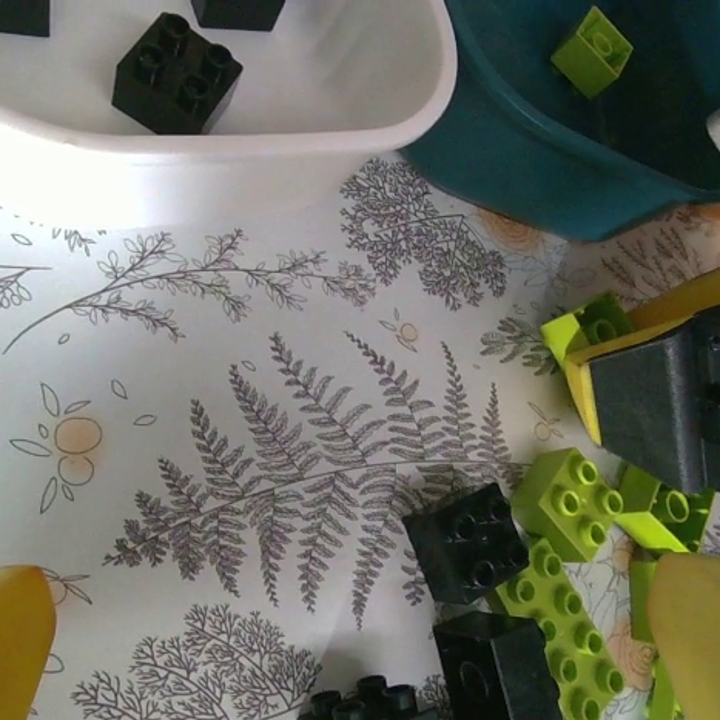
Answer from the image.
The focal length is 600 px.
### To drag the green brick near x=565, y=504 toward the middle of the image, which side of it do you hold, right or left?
left

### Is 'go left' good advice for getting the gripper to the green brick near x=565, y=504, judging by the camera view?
no

